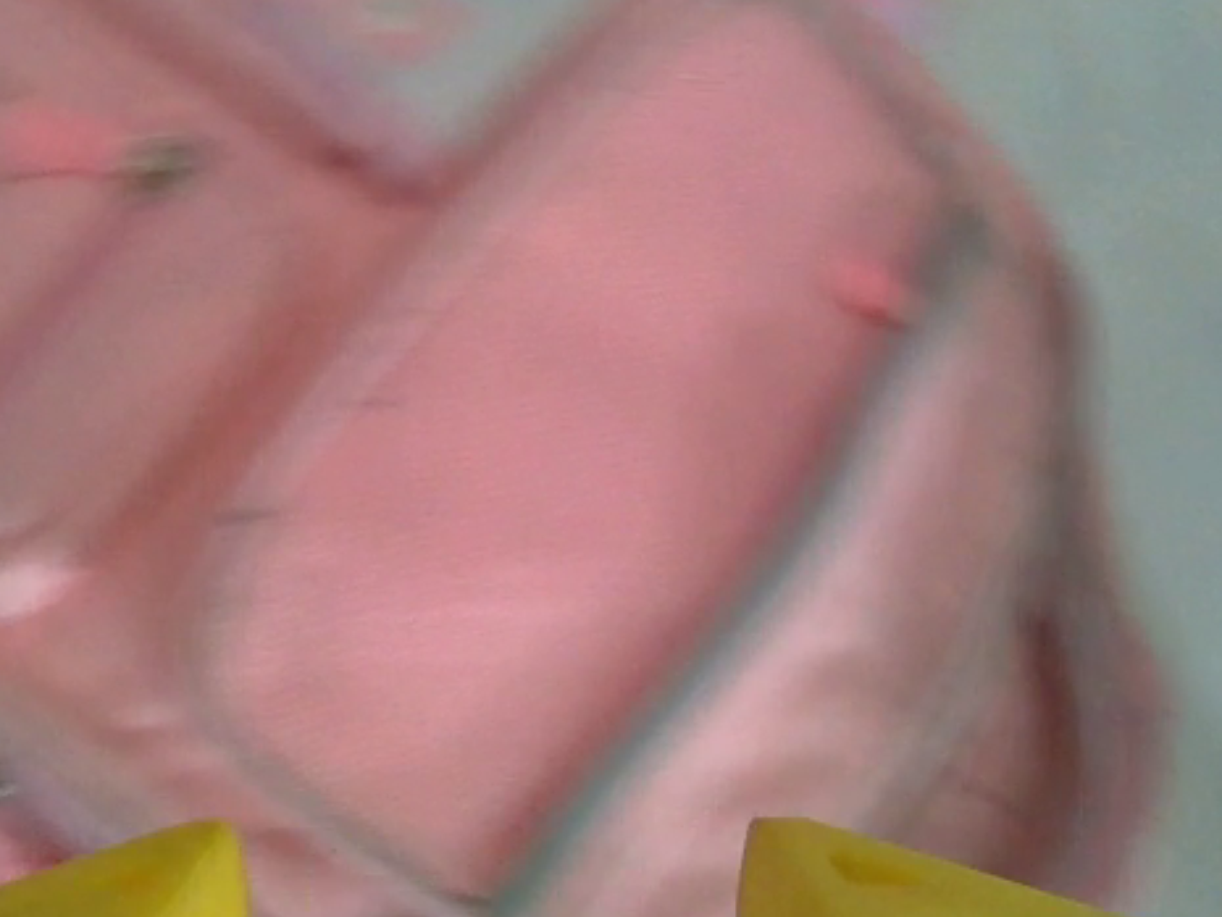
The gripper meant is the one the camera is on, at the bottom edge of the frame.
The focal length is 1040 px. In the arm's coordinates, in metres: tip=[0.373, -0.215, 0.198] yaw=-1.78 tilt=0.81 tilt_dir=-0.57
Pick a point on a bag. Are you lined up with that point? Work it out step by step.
Bag: at (400, 371)
Where the gripper would land if lowered vertically: (282, 840)
Error right in the picture ≈ 0.015 m
Error up in the picture ≈ 0.087 m
Picture right, in the arm's axes = (cos(yaw), sin(yaw)) = (cos(-1.78), sin(-1.78)) = (-0.208, -0.978)
Picture up, in the arm's axes = (-sin(yaw), cos(yaw)) = (0.978, -0.208)
Move = error right × picture right + error up × picture up = 0.015 × (-0.208, -0.978) + 0.087 × (0.978, -0.208) = (0.082, -0.033) m
Goal = tip + move = (0.373, -0.215) + (0.082, -0.033) = (0.455, -0.248) m
Distance to move = √(0.082² + (-0.033)²) = 0.088 m
Lined up (within 0.02 m)? 0.088 ≥ 0.02, so no
